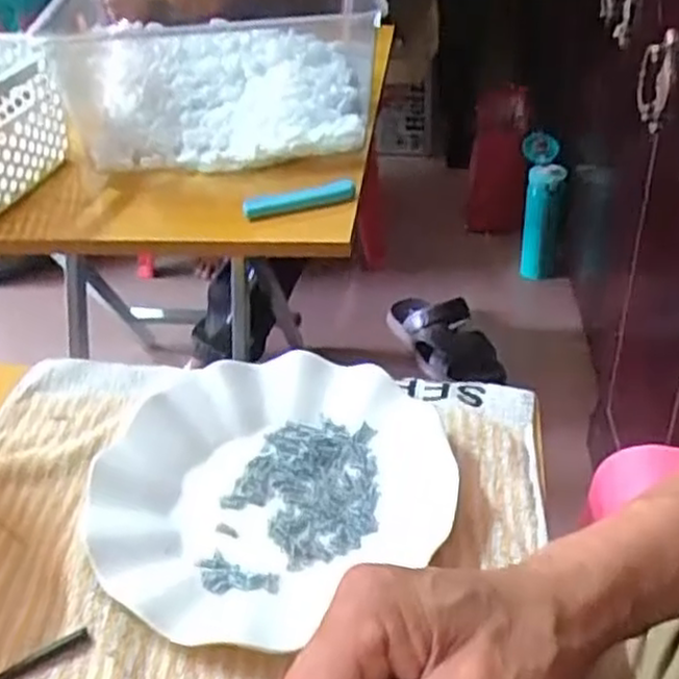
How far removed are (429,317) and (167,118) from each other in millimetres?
578

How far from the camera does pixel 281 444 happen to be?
1.434 feet

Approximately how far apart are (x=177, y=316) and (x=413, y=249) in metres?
0.561

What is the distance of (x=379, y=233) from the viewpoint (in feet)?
5.239

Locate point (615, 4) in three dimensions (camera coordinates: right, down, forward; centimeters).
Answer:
(38.0, -46.1, 105.4)

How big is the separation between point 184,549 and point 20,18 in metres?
1.197

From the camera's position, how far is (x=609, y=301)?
1.159 meters

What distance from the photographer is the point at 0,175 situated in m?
0.677

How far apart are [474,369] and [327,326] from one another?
0.252 meters

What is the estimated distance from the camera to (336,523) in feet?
1.294

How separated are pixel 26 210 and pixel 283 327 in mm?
593

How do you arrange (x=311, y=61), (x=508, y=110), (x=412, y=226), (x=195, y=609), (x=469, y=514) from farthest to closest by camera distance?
(x=412, y=226), (x=508, y=110), (x=311, y=61), (x=469, y=514), (x=195, y=609)

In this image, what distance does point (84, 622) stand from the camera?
361 millimetres

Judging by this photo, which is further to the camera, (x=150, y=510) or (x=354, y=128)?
(x=354, y=128)

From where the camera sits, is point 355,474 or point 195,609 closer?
point 195,609

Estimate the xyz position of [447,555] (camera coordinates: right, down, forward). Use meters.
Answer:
(0.050, 0.101, 0.364)

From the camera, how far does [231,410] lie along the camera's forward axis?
452mm

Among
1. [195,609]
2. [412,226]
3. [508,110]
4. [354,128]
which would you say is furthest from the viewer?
[412,226]

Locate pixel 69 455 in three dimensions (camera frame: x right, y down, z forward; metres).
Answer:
(-0.152, 0.065, 0.442)

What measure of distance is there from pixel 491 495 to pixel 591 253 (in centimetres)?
118.5

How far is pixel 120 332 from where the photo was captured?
1.284 m

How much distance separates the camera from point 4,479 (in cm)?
43.5

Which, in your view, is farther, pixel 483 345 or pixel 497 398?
pixel 483 345
